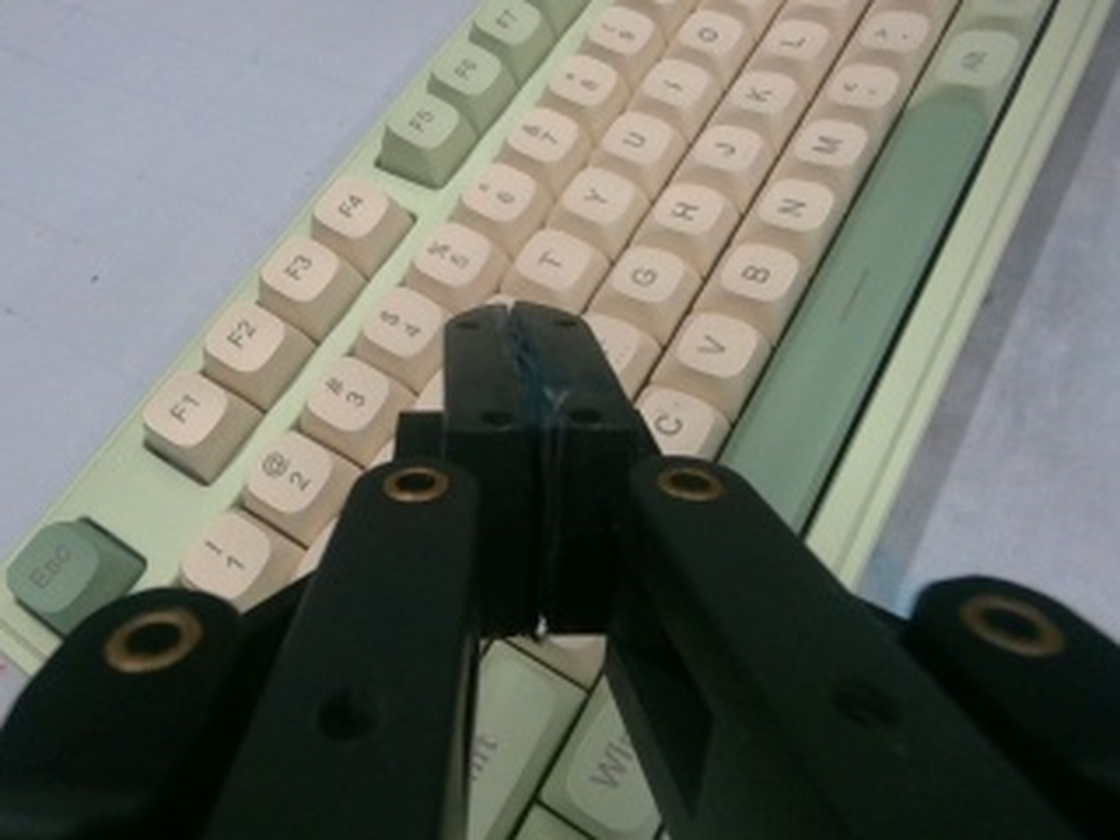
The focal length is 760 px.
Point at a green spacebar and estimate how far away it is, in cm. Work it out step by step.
Position in the image: (782, 453)
Opposite edges: (814, 280), (899, 321)
Apparent span = sqrt((899 - 814)^2 + (321 - 280)^2) = 94 px
True span ≈ 1.7 cm
Depth = focal length * true span / apparent span = 760 * 1.7 / 94 = 13.7 cm
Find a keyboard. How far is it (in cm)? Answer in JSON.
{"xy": [722, 173], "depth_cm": 16.2}
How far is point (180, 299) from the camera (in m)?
0.219
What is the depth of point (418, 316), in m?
0.154
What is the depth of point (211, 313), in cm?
21.4
